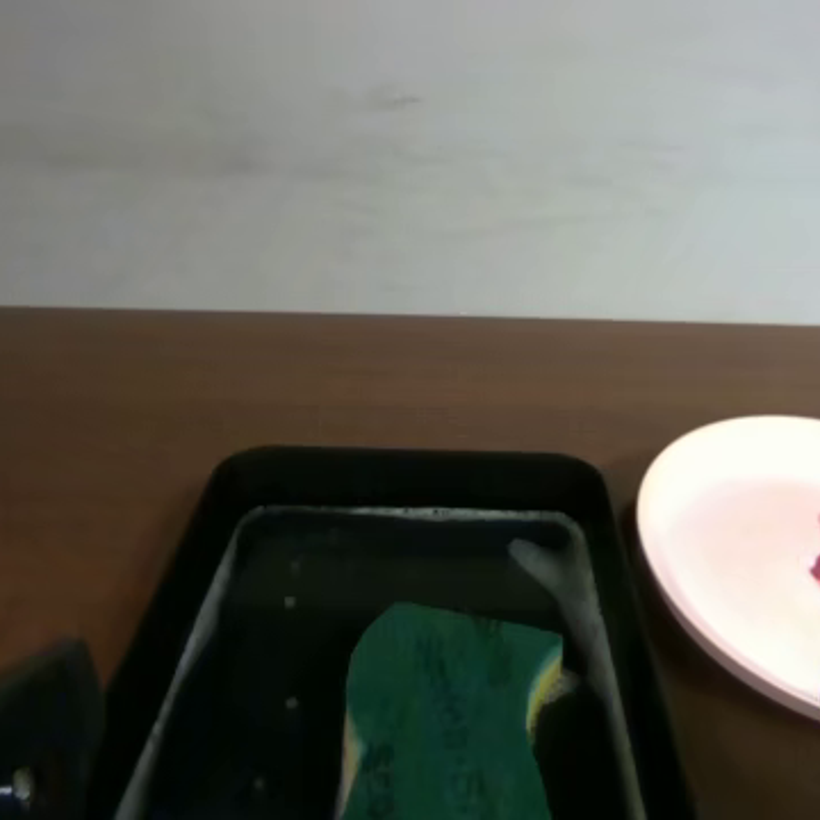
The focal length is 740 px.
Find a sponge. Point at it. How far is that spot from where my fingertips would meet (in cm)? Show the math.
Where the fingertips would meet: at (461, 673), depth ≈ 9.5 cm
Sponge: at (456, 707), depth ≈ 26.1 cm
Forward = object depth − fingertip depth = 26.1 − 9.5 = 16.6 cm
Right of the fingertips ≈ -0.3 cm
Down from the fingertips ≈ 7.1 cm
Straight-line distance = √(forward² + right² + down²) = √(16.6² + (-0.3)² + 7.1²) = 18.1 cm
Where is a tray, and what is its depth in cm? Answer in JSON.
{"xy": [399, 477], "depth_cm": 37.9}
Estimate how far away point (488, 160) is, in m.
0.568
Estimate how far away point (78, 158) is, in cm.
56.9
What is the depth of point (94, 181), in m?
0.577
